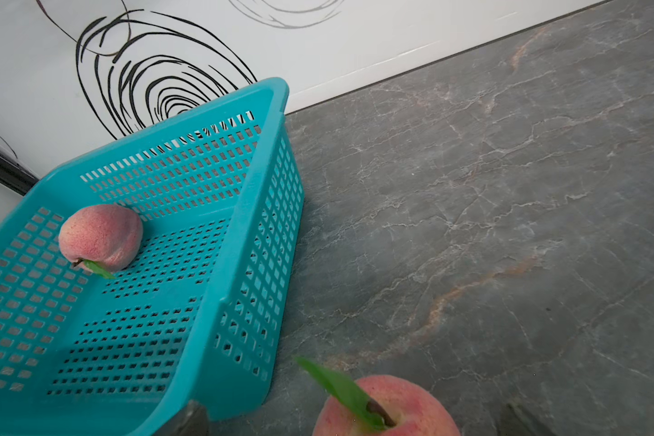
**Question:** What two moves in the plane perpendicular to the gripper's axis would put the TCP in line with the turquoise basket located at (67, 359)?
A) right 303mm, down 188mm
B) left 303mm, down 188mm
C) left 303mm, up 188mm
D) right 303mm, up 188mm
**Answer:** B)

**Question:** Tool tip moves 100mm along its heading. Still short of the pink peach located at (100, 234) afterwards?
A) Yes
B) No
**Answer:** A)

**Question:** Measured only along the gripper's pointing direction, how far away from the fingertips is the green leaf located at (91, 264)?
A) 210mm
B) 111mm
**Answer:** A)

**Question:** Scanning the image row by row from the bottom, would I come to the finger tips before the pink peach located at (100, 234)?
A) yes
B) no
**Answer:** A)

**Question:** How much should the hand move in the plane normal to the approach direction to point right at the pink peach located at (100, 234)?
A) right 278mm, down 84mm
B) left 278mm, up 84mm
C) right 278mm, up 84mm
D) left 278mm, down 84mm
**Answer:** D)

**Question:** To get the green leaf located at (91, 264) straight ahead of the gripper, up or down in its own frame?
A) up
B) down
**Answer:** B)

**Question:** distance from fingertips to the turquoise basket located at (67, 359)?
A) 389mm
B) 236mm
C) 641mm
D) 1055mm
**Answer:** A)

